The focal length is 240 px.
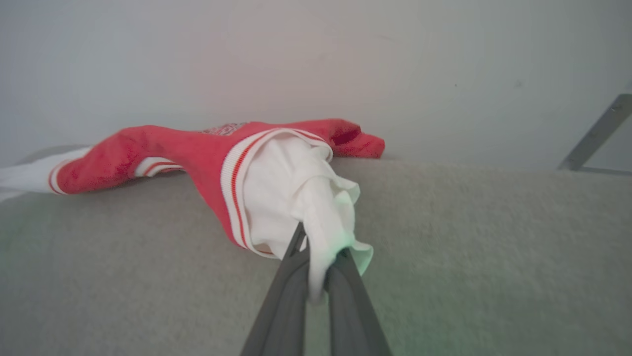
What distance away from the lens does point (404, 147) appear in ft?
1.19

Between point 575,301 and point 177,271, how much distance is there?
0.862ft

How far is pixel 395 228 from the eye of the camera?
0.589 feet

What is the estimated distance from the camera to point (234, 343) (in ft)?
0.49

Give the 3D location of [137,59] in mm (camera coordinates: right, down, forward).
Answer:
(-244, -163, 327)

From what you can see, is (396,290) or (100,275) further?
(100,275)

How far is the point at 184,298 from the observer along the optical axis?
176 millimetres

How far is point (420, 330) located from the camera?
0.447 feet

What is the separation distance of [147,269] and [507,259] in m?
0.27

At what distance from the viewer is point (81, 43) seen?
320mm

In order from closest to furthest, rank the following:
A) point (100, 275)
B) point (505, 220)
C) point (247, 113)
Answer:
1. point (505, 220)
2. point (100, 275)
3. point (247, 113)

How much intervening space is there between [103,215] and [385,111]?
354 mm

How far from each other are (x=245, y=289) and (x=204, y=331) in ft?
0.12

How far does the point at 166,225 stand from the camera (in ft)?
0.75

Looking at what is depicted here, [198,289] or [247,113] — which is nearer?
[198,289]

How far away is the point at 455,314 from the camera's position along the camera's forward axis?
13.8cm

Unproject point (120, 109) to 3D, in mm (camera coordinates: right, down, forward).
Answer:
(-331, -117, 407)
